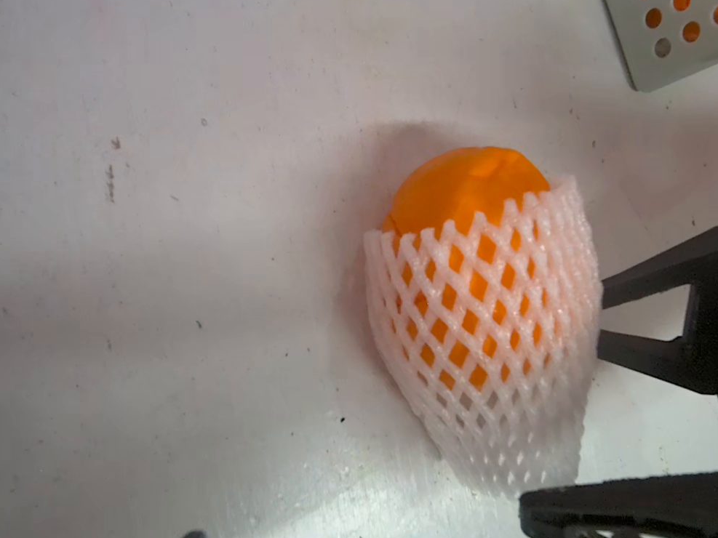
[request] What's the as-the-crow-flies distance from the spot at pixel (14, 219) to the spot at pixel (540, 40) (centimeters)? Round it. Answer in JSON.
[reply] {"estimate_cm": 22}
[request] Determine the distance from the spot at pixel (20, 392) to the spot at pixel (359, 40). [centimeters] Round it. Answer in JSON.
[reply] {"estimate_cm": 15}
[request] Camera distance of the spot at pixel (359, 40) (centimeters)? Round it. Answer in JSON.
[reply] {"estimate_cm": 19}
[request] Please report the distance between the lens and the spot at pixel (20, 392). [centimeters] Round it. Answer in JSON.
[reply] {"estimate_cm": 13}
